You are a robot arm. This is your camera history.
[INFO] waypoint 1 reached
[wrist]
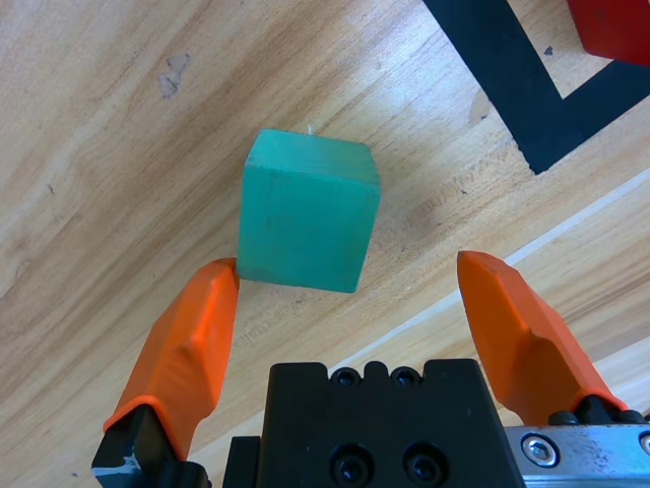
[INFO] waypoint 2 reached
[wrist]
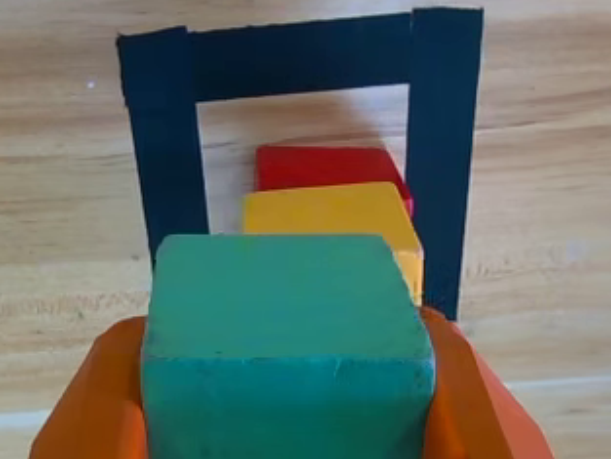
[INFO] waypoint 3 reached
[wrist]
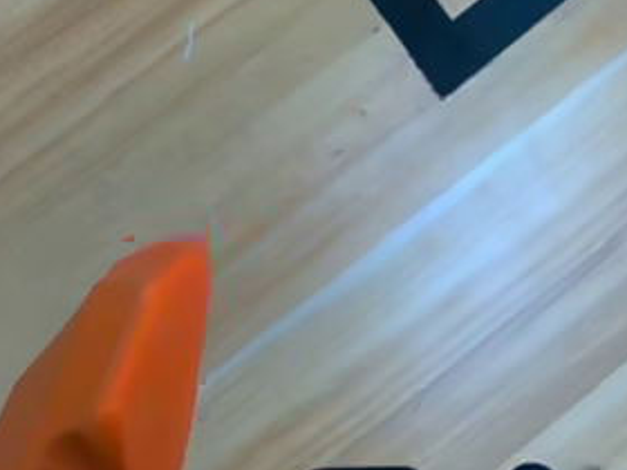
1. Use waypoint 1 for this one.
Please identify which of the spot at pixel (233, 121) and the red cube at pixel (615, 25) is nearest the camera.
the red cube at pixel (615, 25)
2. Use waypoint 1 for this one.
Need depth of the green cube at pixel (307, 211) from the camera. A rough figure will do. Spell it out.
twelve centimetres
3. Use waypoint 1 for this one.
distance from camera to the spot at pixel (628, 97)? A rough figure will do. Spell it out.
fourteen centimetres
